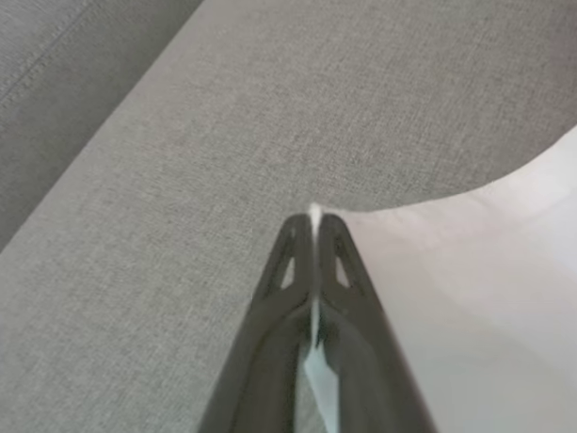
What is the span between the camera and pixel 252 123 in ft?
0.683

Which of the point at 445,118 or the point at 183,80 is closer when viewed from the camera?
the point at 445,118

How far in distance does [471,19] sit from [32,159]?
0.968ft

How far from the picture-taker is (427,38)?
0.664 feet

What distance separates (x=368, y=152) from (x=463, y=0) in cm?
9.4

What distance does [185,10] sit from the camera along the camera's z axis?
0.373m

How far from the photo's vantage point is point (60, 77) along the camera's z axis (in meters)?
0.325

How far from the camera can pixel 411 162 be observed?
17.9 centimetres

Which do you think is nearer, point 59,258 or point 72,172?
point 59,258

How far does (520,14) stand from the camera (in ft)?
0.643

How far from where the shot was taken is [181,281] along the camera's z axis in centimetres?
18.4

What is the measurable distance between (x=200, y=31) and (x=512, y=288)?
20.8cm

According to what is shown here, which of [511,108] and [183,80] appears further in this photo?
[183,80]

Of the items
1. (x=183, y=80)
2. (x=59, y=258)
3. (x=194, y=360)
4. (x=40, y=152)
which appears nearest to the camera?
(x=194, y=360)

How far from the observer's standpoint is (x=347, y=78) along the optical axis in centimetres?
20.4

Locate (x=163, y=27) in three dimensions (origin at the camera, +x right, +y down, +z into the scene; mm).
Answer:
(-100, -151, 363)

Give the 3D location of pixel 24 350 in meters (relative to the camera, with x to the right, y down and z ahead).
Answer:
(-0.107, 0.054, 0.192)

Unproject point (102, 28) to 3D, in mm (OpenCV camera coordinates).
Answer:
(-137, -139, 335)

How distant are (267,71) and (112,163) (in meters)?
0.088

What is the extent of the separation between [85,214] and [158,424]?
0.103 metres

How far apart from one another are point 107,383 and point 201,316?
42 mm

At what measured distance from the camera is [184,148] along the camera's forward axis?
214mm

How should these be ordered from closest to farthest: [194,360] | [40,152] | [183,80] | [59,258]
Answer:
[194,360] < [59,258] < [183,80] < [40,152]
